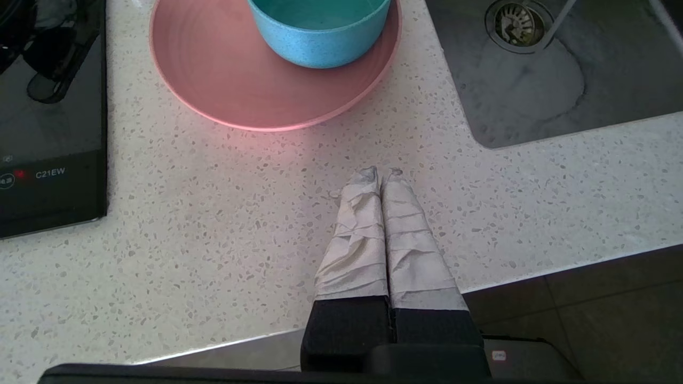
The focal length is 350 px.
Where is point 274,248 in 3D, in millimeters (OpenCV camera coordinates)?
(-51, 39, 260)

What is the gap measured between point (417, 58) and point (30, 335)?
36.8 cm

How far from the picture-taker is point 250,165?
0.915 ft

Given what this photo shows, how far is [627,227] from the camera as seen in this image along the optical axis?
26.9 centimetres

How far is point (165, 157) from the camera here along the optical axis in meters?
0.280

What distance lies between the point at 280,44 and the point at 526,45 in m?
0.225

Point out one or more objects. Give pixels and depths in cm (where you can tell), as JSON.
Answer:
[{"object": "wide round matte pink plate", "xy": [223, 80], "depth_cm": 28.8}, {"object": "smaller teal bowl", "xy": [320, 26]}]

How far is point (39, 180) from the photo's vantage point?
0.268m

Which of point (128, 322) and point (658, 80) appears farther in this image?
point (658, 80)

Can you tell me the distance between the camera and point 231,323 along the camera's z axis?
0.802 ft

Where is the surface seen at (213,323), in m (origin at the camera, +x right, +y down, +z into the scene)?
(-0.091, 0.090, 0.244)

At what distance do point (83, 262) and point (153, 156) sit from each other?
0.094m

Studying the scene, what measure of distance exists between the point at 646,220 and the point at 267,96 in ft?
1.043

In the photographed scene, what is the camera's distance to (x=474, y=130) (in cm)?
29.2

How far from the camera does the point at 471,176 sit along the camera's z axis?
28.0 cm

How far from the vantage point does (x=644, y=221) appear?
271 millimetres

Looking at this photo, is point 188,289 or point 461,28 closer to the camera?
point 188,289
